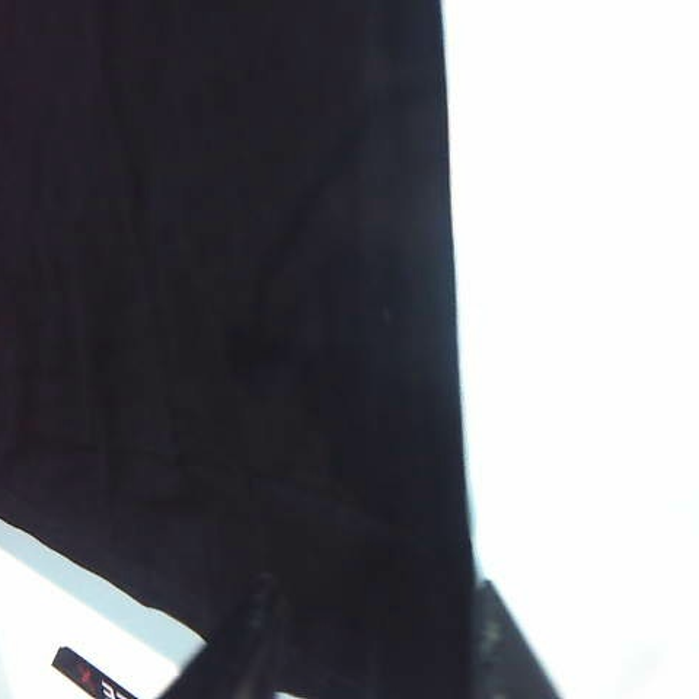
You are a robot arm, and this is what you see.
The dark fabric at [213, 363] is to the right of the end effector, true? no
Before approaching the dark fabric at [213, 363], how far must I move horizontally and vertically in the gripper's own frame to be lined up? 61 millimetres to the left, then 24 millimetres down
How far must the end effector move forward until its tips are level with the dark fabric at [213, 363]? 100 millimetres
